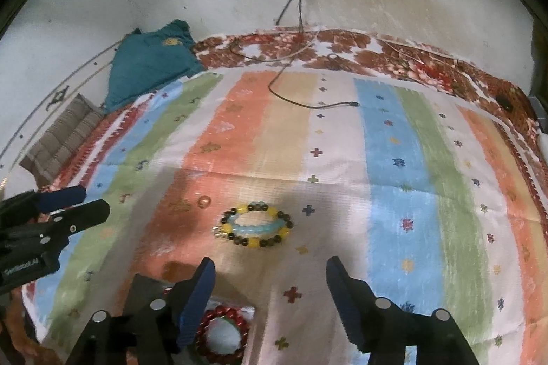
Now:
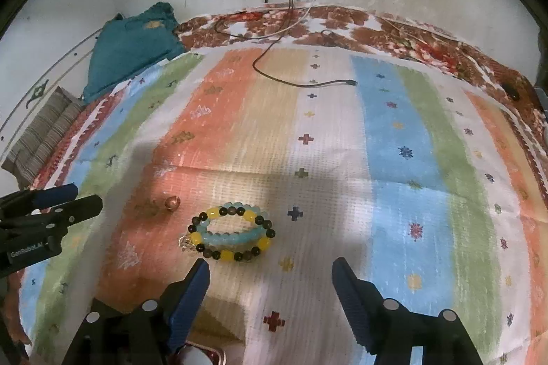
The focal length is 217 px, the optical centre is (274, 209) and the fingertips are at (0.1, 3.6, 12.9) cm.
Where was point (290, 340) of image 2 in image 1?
[306, 311]
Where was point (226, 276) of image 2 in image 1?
[252, 259]
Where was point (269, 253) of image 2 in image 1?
[288, 240]
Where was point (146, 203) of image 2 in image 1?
[179, 201]
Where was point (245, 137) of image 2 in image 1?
[266, 149]
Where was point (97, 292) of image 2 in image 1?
[128, 276]
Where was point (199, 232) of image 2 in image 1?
[230, 224]
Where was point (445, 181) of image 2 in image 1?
[434, 185]
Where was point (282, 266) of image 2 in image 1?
[299, 251]
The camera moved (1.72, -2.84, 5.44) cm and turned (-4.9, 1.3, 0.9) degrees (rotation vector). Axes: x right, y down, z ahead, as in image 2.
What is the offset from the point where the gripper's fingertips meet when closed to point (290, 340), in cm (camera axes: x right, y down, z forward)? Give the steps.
In image 1: (306, 311)
Lens distortion: too large to triangulate
Estimated depth ≈ 17.1 cm
Right of the camera ≈ 1.5 cm
Down from the camera ≈ 11.9 cm
Offset = (right, down, depth) - fingertips = (1.5, 11.9, 17.1) - (0.1, 3.6, 12.9) = (1.4, 8.3, 4.2) cm
Between the fingers? no
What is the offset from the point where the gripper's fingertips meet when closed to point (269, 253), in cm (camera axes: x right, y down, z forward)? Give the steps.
In image 1: (288, 240)
Lens distortion: small
Corrected for the turn = (288, 240) rotated by (4.9, -1.3, -0.9) degrees = (283, 221)
Disparity in y = 221 - 253 = -32 px
Pixels from centre = 221 - 209 = 12 px
Depth = (focal length × move down - pixels from centre × move ahead) / disparity = (217 × (-2.84) - 12 × 5.44) / (-32) = (-616.28 - 65.28) / (-32) = -681.56 / (-32) = 21.3 cm
Right of the camera = (x - centre x) × depth / focal length = (269 - 274) × 21.3 / 217 = -0.5 cm
Down from the camera = (y - centre y) × depth / focal length = (253 - 209) × 21.3 / 217 = 4.3 cm
Offset = (right, down, depth) - fingertips = (-0.5, 4.3, 21.3) - (0.1, 3.6, 12.9) = (-0.6, 0.7, 8.4) cm
Between the fingers? no
